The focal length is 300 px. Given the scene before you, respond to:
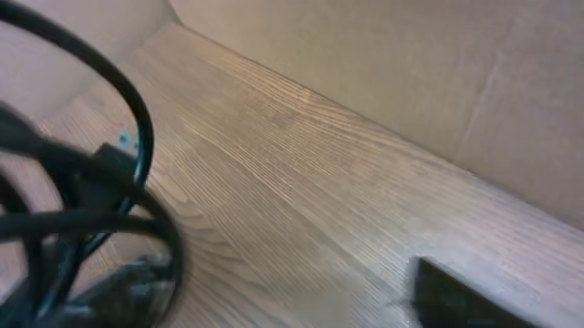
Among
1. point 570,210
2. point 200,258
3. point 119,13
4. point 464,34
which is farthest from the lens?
point 119,13

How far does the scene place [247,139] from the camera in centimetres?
46.7

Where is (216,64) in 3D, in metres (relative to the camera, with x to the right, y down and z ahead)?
(-0.146, -0.199, 0.596)

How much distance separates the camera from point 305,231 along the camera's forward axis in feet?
1.190

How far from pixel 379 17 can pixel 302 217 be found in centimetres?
23.8

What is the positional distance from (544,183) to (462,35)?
0.169m

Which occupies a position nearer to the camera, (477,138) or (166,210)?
(477,138)

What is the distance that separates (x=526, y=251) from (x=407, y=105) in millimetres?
190

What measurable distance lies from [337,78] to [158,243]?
1.114 ft

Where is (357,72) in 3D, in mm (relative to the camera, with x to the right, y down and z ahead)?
(84, -112, 365)

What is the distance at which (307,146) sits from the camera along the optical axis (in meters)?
0.429

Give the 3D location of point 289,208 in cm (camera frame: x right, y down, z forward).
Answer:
(0.1, 5.9, 38.6)

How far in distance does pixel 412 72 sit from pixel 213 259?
320 millimetres

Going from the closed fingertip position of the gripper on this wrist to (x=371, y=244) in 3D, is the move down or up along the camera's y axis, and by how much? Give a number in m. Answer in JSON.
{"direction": "down", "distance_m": 0.058}

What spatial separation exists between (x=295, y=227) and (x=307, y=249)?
0.032 metres

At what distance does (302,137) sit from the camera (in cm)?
44.0

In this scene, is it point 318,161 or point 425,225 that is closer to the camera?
point 425,225

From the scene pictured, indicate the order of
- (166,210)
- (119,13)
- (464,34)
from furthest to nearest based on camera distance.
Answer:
(119,13)
(166,210)
(464,34)

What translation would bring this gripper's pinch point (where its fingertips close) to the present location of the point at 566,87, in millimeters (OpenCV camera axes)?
(197, -89, 114)

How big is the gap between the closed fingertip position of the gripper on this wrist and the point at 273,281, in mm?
269

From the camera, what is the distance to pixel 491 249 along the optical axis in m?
0.299

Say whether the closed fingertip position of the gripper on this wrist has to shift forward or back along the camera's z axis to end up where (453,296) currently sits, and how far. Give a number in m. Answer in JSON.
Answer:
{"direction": "back", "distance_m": 0.026}

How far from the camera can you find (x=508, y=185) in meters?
0.318

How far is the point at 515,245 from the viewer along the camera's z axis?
29.4 cm

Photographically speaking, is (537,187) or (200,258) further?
(200,258)

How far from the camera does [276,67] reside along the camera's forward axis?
0.519 metres

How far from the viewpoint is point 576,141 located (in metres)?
0.231
